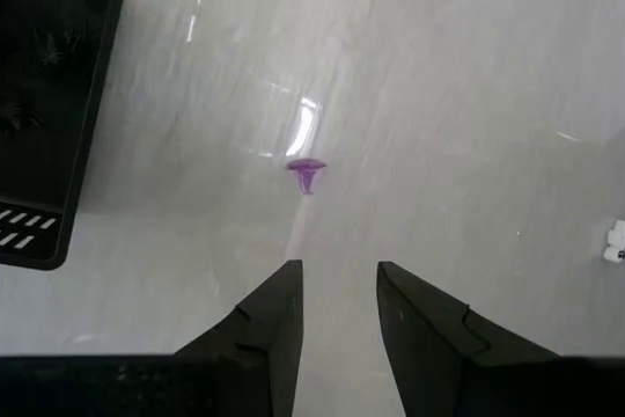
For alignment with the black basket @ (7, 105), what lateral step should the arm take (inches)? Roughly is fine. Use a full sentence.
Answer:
Taken left-right from the claw, the black basket @ (7, 105) is located 7 inches left.
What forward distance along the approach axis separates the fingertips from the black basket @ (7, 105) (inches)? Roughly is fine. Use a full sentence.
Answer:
Along the tool axis, the black basket @ (7, 105) sits beyond the tool tip by 4 inches.
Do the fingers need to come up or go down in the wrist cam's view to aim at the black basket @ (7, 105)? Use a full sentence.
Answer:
From the wrist cam's viewpoint, getting the tool on the black basket @ (7, 105) means going up.
